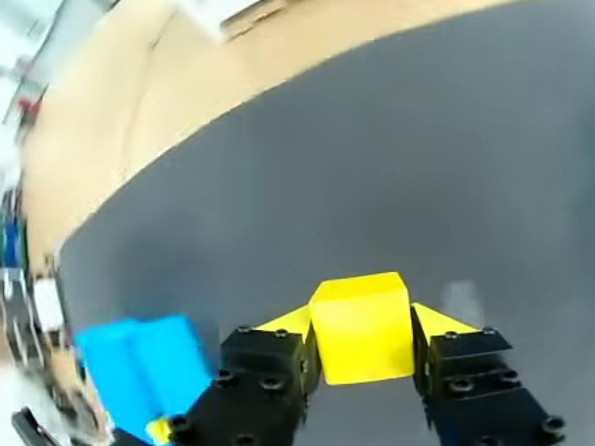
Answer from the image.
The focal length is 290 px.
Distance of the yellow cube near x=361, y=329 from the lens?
roughly 99 millimetres
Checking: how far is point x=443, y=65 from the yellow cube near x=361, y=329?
roughly 227 millimetres
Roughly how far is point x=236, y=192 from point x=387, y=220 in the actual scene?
roughly 134 millimetres
